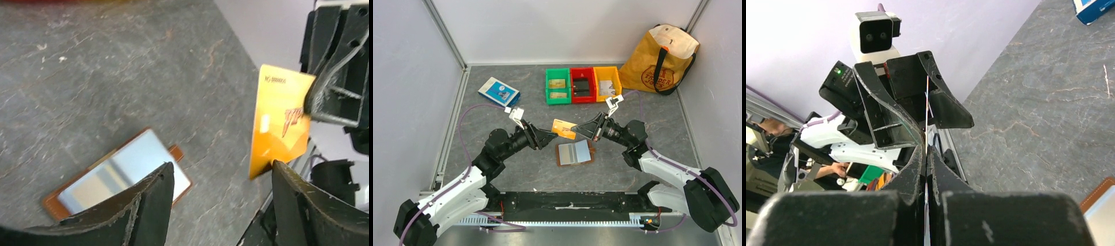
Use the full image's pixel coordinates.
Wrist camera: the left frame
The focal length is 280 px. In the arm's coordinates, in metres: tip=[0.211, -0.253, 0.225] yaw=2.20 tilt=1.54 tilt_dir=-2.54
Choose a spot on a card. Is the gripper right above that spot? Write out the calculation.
Card: at (282, 122)
Going straight down, the gripper lands at: (222, 170)
Error right in the picture ≈ 0.016 m
Error up in the picture ≈ 0.023 m
Picture right, in the arm's axes = (cos(yaw), sin(yaw)) = (cos(2.20), sin(2.20)) = (-0.589, 0.808)
Picture up, in the arm's axes = (-sin(yaw), cos(yaw)) = (-0.808, -0.589)
Move = error right × picture right + error up × picture up = 0.016 × (-0.589, 0.808) + 0.023 × (-0.808, -0.589) = (-0.028, -0.001) m
Target = tip + move = (0.211, -0.253) + (-0.028, -0.001) = (0.183, -0.254) m
Distance to move = √((-0.028)² + (-0.001)²) = 0.028 m
Lined up (within 0.02 m)? 0.028 ≥ 0.02, so no
